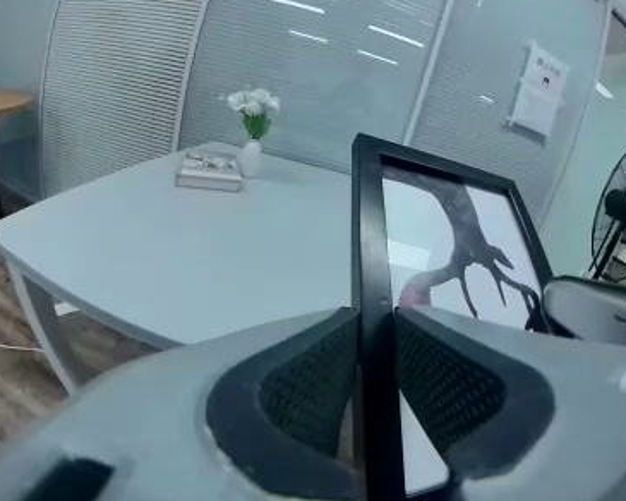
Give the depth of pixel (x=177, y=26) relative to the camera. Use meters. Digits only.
0.902
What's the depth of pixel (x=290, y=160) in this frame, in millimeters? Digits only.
1172
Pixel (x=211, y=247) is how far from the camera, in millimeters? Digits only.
486
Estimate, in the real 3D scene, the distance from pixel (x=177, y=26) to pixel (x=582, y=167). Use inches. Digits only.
98.8
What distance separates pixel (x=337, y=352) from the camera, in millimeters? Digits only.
99
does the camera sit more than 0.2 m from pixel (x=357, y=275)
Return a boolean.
false
